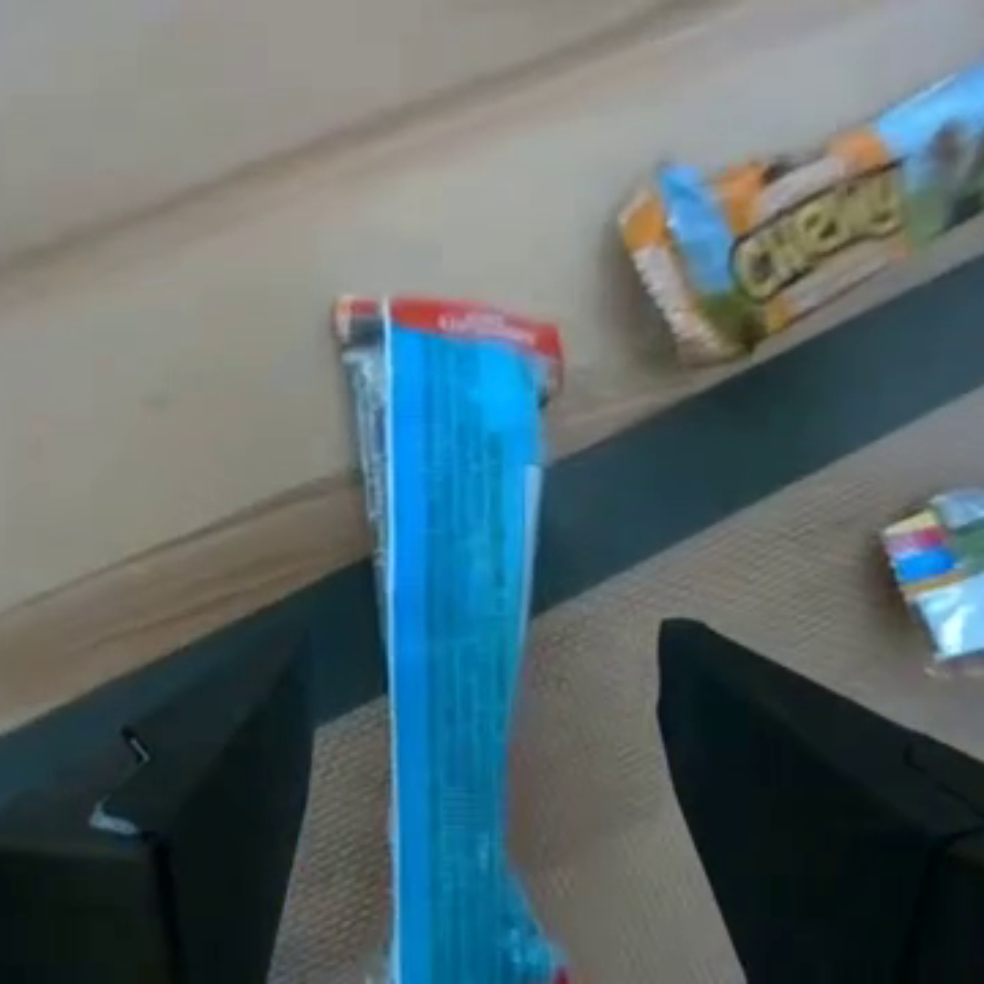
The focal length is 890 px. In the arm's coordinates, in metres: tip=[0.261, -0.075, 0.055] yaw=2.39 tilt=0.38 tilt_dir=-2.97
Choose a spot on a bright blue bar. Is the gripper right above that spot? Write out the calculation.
Bright blue bar: pixel (463, 630)
Going straight down, the gripper lands at: (428, 614)
Offset right in the image ≈ 0.005 m
Offset up in the image ≈ -0.002 m
Image right, in the arm's axes = (cos(yaw), sin(yaw)) = (cos(2.39), sin(2.39)) = (-0.731, 0.683)
Image up, in the arm's axes = (-sin(yaw), cos(yaw)) = (-0.683, -0.731)
Move = offset right · image right + offset up · image up = 0.005 · (-0.731, 0.683) + (-0.002) · (-0.683, -0.731) = (-0.002, 0.005) m
Goal = tip + move = (0.261, -0.075) + (-0.002, 0.005) = (0.259, -0.070) m
Length of the move = √((-0.002)² + 0.005²) = 0.005 m
Lined up (within 0.02 m)? 0.005 < 0.02, so yes
